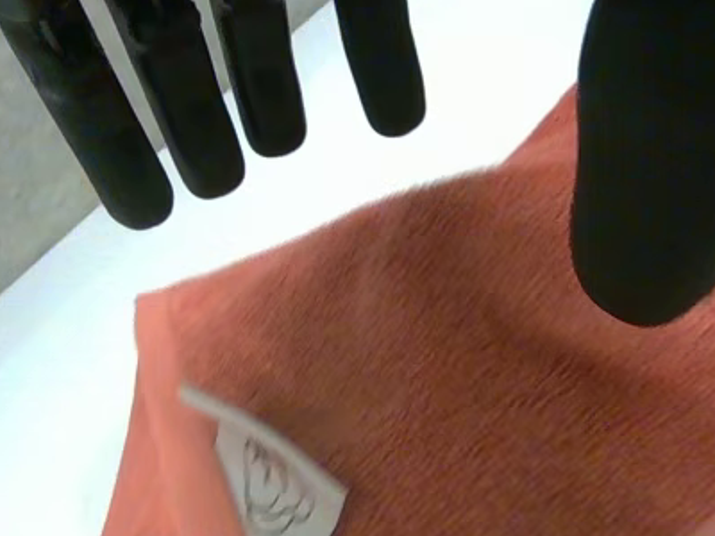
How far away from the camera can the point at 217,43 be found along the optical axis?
66.6 centimetres

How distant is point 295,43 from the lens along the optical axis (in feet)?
2.146

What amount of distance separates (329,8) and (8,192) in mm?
339

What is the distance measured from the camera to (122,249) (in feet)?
1.570

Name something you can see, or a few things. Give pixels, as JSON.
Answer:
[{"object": "grey label", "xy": [272, 490]}]

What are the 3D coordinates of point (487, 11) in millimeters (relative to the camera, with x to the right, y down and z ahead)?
(76, -151, 411)

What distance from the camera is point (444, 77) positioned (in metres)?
0.374

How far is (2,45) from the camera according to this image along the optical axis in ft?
1.851

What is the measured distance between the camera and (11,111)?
57.5 centimetres

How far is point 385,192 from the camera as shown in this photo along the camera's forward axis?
312mm

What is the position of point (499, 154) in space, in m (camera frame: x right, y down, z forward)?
(0.057, -0.046, 0.282)

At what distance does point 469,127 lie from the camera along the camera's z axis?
314 mm

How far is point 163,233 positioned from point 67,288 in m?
0.092
